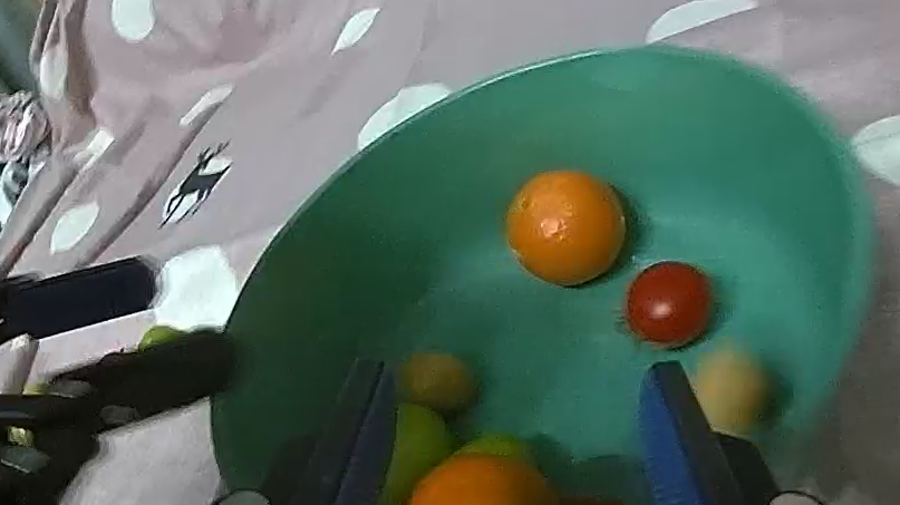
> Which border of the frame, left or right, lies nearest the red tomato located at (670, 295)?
right
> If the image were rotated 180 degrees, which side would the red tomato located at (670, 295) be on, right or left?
left
